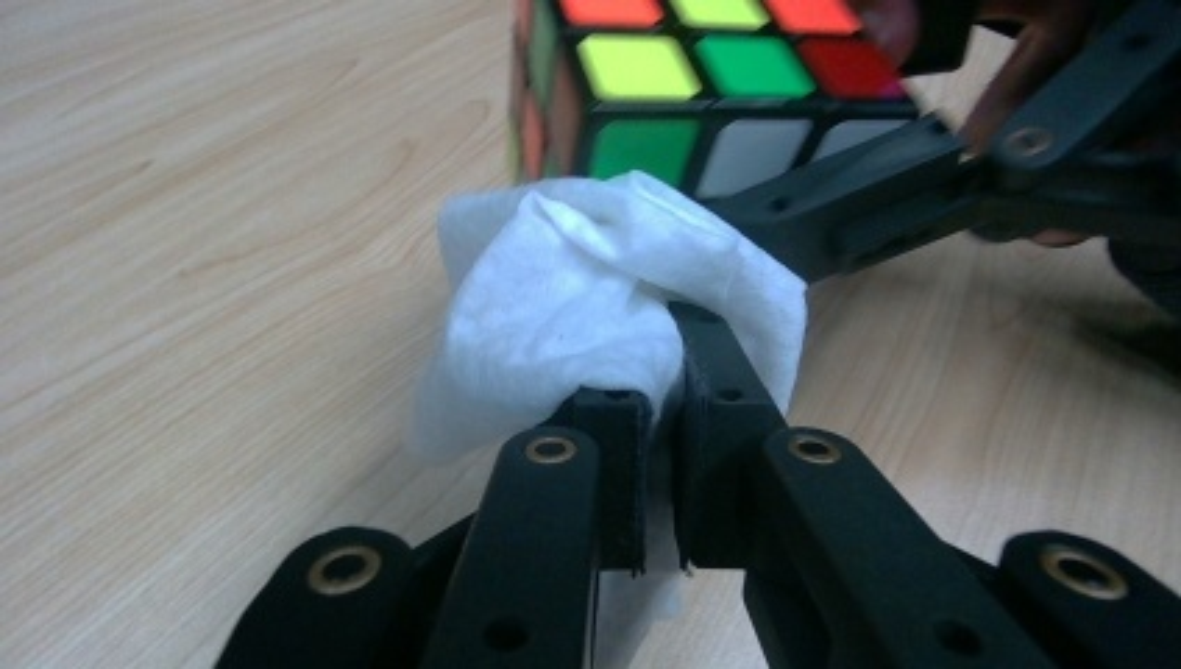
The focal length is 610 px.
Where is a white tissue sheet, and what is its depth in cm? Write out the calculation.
Location: (572, 252)
Endpoints: (447, 327), (791, 275)
Size in the image = √((791 - 447)² + (327 - 275)²) = 348 px
Actual size ≈ 5.6 cm
Depth = focal length · actual size / size in the image = 610 · 5.6 / 348 = 9.8 cm
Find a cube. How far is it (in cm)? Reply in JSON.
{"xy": [700, 90], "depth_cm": 11.6}
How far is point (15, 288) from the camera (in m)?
0.186
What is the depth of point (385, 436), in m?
0.170
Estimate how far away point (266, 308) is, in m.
0.191
